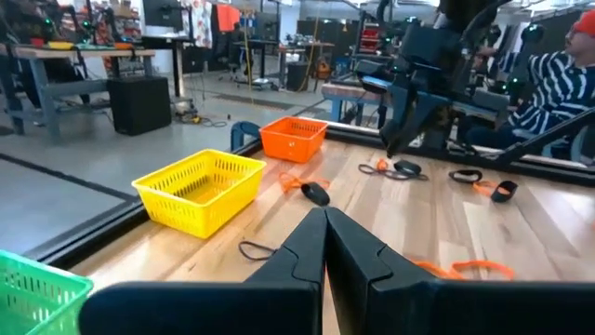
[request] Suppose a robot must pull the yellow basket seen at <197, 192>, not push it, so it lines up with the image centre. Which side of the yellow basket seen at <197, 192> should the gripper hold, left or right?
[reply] right
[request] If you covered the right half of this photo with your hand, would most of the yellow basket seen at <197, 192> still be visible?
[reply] yes
